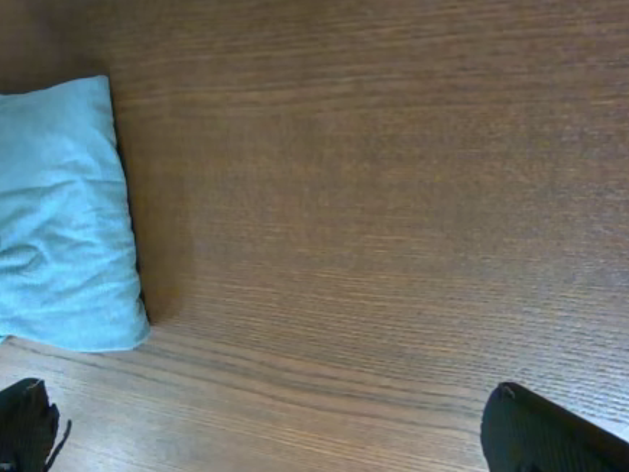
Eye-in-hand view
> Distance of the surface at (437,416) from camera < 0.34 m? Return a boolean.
True
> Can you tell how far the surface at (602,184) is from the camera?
~0.223 m.
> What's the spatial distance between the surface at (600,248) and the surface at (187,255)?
~0.218 m.
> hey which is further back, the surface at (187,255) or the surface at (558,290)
The surface at (187,255).
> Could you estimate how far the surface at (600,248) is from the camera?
~0.228 m.
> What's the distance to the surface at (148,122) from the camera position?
~0.281 m.
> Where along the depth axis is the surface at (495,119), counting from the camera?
~0.231 m.
